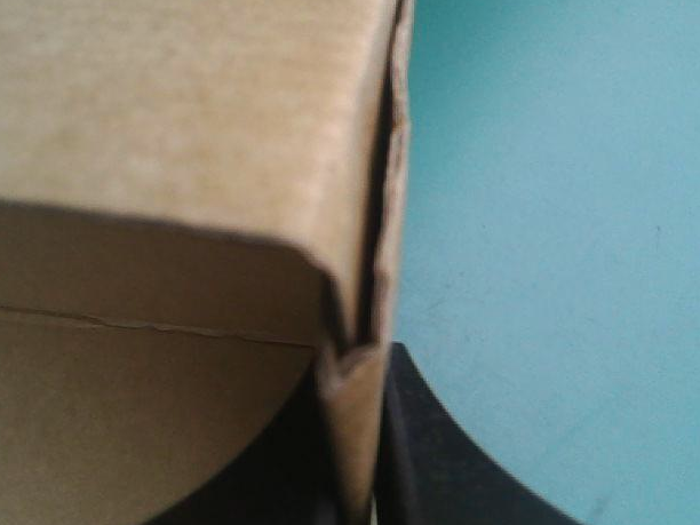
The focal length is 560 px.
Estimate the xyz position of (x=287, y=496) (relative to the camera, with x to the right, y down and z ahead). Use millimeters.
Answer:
(-7, 27, 68)

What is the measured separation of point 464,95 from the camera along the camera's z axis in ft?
1.068

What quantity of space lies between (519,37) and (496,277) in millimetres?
157

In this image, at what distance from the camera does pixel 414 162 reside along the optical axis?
310 mm

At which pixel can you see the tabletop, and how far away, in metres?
(562, 216), 0.300 metres

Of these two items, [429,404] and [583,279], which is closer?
[429,404]

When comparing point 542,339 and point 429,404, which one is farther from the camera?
point 542,339

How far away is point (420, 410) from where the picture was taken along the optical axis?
92 millimetres

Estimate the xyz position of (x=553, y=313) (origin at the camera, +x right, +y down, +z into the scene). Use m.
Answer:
(0.101, 0.025, 0.283)

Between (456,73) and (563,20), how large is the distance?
8.0 centimetres

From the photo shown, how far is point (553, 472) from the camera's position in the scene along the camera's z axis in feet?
0.857

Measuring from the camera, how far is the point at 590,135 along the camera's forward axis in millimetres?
317

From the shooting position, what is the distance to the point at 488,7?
348 millimetres

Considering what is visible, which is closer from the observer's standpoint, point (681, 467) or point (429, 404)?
point (429, 404)

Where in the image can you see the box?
[195,125]

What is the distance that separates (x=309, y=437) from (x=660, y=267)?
26.7 cm

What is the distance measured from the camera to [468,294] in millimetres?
286

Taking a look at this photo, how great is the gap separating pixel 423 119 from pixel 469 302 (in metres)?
0.109

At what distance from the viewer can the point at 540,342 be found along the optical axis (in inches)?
10.98
